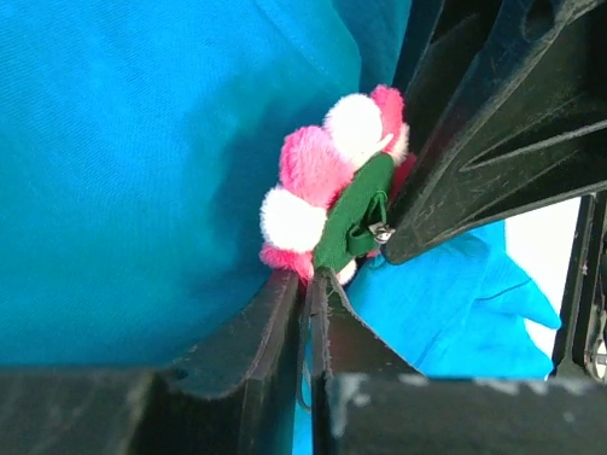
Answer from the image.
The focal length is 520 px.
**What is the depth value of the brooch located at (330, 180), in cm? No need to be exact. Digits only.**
13

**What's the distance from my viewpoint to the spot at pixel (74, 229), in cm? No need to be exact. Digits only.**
12

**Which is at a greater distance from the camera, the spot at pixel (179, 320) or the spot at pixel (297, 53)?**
spot at pixel (297, 53)

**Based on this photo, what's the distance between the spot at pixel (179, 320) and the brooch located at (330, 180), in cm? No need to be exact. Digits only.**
5

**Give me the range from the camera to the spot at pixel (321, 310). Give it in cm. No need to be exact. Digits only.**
11

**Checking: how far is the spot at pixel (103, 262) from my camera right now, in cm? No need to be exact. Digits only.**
12

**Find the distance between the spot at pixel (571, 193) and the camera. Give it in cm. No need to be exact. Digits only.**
16

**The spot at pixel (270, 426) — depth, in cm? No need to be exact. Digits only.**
8

